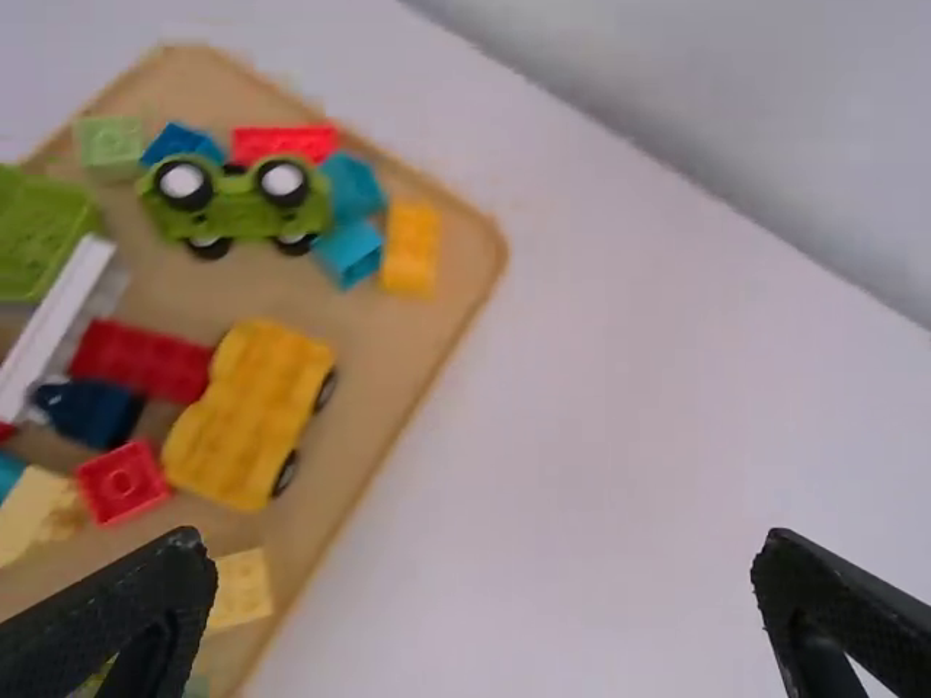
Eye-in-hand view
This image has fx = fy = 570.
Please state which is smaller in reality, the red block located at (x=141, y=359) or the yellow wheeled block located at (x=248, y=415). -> the red block
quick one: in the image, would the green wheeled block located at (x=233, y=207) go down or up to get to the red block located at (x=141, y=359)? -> down
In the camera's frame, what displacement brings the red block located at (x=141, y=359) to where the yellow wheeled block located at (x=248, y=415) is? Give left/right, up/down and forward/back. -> right 5.4 cm / down 2.8 cm / forward 0.3 cm
